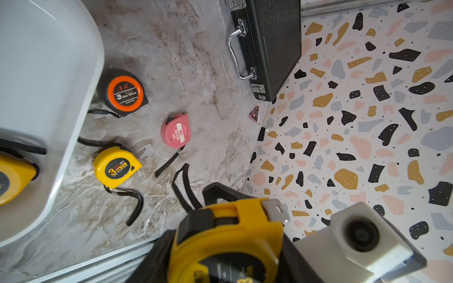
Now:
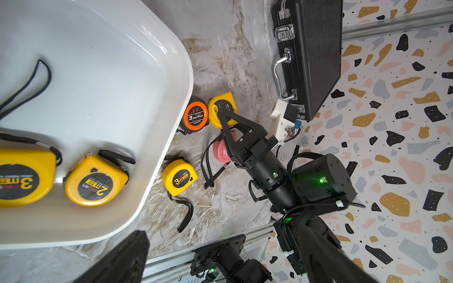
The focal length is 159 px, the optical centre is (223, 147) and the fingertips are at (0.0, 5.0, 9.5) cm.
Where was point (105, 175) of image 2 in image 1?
out of view
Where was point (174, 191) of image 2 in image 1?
[111, 183]
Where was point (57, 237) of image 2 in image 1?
out of view
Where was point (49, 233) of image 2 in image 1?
out of view
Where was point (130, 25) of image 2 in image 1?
out of view
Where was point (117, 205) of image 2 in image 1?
[21, 206]
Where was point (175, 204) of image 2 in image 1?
[119, 197]
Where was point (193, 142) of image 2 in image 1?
[132, 126]
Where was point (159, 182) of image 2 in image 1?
[91, 174]
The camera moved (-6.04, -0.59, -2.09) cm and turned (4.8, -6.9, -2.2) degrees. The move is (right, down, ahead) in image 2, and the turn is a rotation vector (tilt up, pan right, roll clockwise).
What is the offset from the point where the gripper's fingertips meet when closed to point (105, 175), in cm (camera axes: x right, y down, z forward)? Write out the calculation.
In image 1: out of view, so can't triangulate
Depth by eye ≈ 20.7 cm
Right of the camera ≈ -15.4 cm
Down from the camera ≈ 3.4 cm
Offset = (right, down, depth) − fingertips = (-15.4, 3.4, 20.7) − (0.0, 5.0, 9.5) = (-15.4, -1.6, 11.2) cm
Would closing now pinch that exact spot? no
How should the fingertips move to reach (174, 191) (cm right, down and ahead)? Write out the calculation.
In image 1: (111, 183)
Lens distortion: small
Without the rotation = (111, 183) rotated by (-4.8, 6.9, 2.2) degrees = (134, 190)
Shift in x = 134 − 174 = -40 px
Pixels from centre = 134 − 223 = -89 px
Depth = (focal length × move right − pixels from centre × move ahead) / shift = (159 × (-6.04) − (-89) × (-2.09)) / (-40) = (-960.36 − 186.01) / (-40) = -1146.37 / (-40) = 28.7 cm
Right of the camera ≈ -8.9 cm
Down from the camera ≈ 7.4 cm
Offset = (right, down, depth) − fingertips = (-8.9, 7.4, 28.7) − (0.0, 5.0, 9.5) = (-8.9, 2.4, 19.2) cm
Would closing now pinch that exact spot? no
